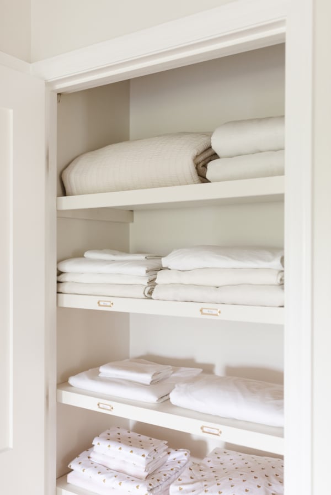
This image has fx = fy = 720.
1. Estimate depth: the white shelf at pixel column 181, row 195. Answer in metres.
2.125
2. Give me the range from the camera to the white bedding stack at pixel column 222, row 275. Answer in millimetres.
2113
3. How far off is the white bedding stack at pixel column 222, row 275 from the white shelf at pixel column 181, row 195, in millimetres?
264
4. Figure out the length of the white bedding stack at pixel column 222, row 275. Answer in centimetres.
37.0
